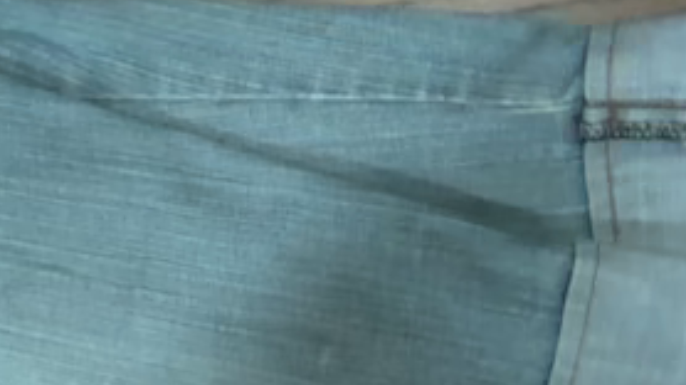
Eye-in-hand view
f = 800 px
[request] Can you tell how far the surface at (85, 92) is from the camera?
[reply] Somewhere near 10.1 inches.
[request] I want to know how far the surface at (571, 129) is from the camera.
[reply] I'd say 9.7 inches.
[request] The surface at (356, 178) is how far from the camera?
[reply] Estimated at 10.2 inches.
[request] The surface at (85, 92) is how far from the surface at (193, 65)?
[reply] Somewhere around 1.5 inches.
[request] Distance of the surface at (75, 250) relative to the surface at (356, 178)?
[reply] That's roughly 3.8 inches.
[request] Could you estimate how far the surface at (75, 250) is from the camera?
[reply] Approximately 10.2 inches.
[request] need distance the surface at (590, 67) to the surface at (571, 129)
[reply] Best guess: 0.7 inches.
[request] Does the surface at (193, 65) sit beyond the 20 inches mark from the camera?
[reply] No
